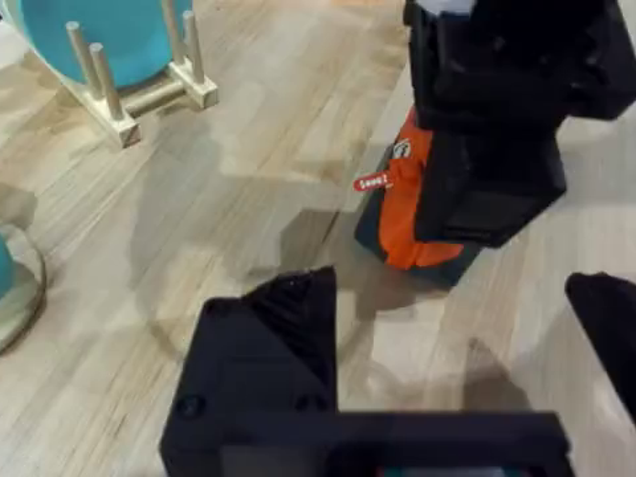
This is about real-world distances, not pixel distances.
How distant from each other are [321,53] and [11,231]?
0.278 metres

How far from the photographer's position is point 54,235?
12.09 inches

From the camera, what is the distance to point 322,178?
354 mm

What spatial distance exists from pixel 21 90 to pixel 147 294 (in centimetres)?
19.8

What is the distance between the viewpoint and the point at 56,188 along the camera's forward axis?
325 mm

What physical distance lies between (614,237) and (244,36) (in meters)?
0.346

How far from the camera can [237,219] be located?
0.328 meters

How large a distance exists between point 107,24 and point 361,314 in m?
0.257

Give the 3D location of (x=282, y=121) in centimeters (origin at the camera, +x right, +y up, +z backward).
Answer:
(-2.7, 9.2, -38.0)

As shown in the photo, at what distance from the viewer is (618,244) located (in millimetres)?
354

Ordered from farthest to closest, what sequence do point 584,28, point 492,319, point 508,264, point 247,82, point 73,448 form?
point 247,82 → point 508,264 → point 492,319 → point 73,448 → point 584,28

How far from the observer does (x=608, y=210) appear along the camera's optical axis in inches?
14.60

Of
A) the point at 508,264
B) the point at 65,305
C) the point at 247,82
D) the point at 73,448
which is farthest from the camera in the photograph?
the point at 247,82

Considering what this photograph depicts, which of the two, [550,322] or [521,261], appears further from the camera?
[521,261]

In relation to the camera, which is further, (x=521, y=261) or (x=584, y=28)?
(x=521, y=261)

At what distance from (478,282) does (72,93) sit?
327 millimetres

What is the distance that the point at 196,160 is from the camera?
0.350m

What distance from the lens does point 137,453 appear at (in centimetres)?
24.8

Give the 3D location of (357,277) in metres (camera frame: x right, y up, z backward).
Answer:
(0.026, -0.026, -0.314)

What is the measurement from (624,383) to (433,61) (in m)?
0.113

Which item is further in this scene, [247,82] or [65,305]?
[247,82]

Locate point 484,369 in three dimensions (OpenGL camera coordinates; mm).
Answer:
(102, -80, -291)

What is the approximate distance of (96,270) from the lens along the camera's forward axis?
297 millimetres
